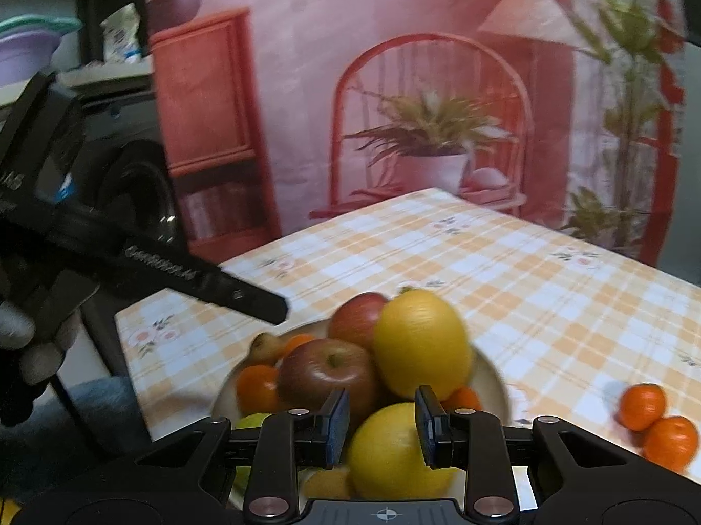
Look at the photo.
The dark red apple at (321, 367) stays where it is. Does the bowl at (486, 380) need to be moved left or right to reach it?
left
Quick one: the large yellow lemon at (420, 336) narrower than 1 inch? Reply YES or NO.
NO
In camera terms, the target is the dark red apple at (321, 367): what left/right, up/down and forward/back move should the large yellow lemon at (420, 336) make to get there? Answer in inches. Count right and up and forward as positive.
-2.1, -0.7, +0.7
